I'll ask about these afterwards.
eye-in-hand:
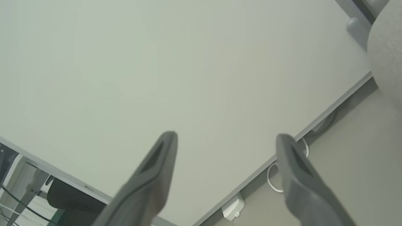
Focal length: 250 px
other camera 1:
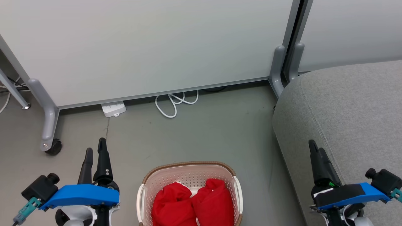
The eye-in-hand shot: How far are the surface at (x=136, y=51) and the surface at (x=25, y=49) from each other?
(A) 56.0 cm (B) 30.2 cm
B
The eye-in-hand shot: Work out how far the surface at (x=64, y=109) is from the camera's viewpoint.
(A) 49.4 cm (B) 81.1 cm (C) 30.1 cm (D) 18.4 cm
B
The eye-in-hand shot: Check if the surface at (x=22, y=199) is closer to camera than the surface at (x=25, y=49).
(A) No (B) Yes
A
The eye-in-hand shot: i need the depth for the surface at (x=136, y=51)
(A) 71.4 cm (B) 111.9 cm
A
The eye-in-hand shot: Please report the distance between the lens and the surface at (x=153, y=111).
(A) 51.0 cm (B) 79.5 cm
B
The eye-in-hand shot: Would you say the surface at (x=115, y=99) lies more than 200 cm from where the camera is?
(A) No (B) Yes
A
